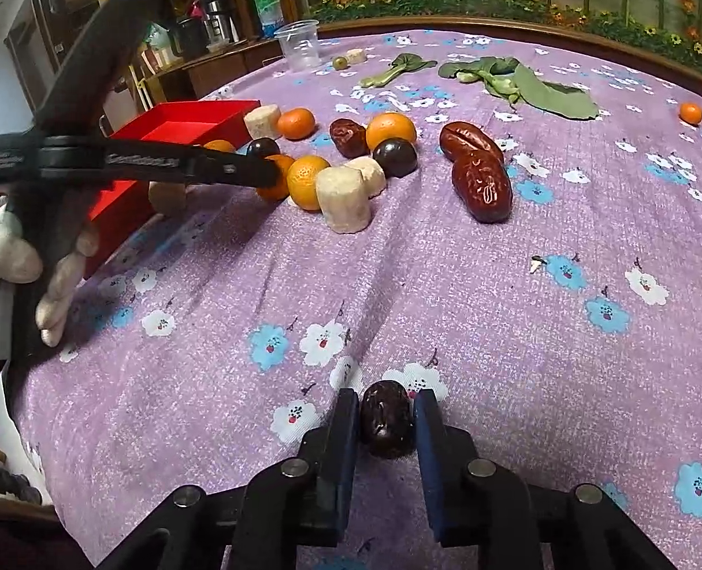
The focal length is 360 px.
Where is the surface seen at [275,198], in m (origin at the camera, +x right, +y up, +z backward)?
(-0.051, 0.058, -0.232)

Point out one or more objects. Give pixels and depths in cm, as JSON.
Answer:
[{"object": "dark red date", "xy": [386, 426], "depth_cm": 10.9}]

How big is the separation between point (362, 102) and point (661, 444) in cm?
37.8

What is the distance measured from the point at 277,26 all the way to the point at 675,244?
1.707m

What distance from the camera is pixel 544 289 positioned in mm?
150

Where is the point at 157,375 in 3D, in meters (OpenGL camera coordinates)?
(-0.098, -0.043, -0.155)

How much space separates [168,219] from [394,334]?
8.34 inches

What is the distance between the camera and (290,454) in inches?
4.73

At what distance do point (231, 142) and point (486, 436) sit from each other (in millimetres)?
325

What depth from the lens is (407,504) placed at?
0.334 feet

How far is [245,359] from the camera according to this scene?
154 millimetres

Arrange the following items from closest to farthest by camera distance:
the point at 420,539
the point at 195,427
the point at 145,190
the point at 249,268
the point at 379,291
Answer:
the point at 420,539
the point at 195,427
the point at 379,291
the point at 249,268
the point at 145,190

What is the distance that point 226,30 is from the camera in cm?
145.9

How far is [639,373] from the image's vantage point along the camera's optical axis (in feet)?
0.364

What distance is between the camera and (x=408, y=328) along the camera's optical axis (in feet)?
0.492

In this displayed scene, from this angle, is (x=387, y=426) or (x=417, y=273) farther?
(x=417, y=273)

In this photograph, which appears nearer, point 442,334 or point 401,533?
point 401,533

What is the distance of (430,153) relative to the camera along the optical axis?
24.7 centimetres
